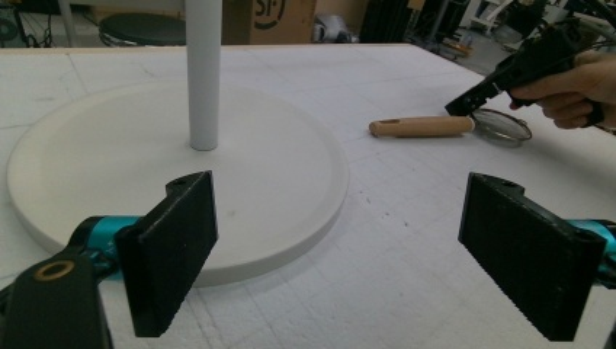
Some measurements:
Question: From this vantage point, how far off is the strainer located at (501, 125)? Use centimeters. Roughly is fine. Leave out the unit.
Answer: 39

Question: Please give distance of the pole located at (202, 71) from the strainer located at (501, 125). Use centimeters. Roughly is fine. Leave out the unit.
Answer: 37

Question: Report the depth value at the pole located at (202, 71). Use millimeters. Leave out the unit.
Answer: 186

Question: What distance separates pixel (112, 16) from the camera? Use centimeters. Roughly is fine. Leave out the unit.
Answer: 103

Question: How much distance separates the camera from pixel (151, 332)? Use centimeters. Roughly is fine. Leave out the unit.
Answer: 7

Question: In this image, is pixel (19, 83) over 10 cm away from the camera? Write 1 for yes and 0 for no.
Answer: 1

